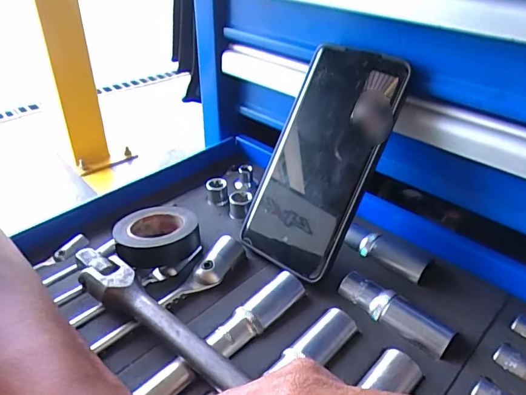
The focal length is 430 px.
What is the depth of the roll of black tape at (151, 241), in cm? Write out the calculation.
Edges: (112, 236), (200, 236)
Real size across the view: about 6.7 cm
Apparent size = 200 - 112 = 88 px
Distance from the camera = focal length * real size / apparent size = 430 * 6.7 / 88 = 32.7 cm
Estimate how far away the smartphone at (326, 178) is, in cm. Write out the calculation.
Edges: (372, 52), (279, 267)
Real size across the view: about 17.3 cm
Apparent size = sqrt((372 - 279)^2 + (267 - 52)^2) = 234 px
Distance from the camera = focal length * real size / apparent size = 430 * 17.3 / 234 = 31.8 cm
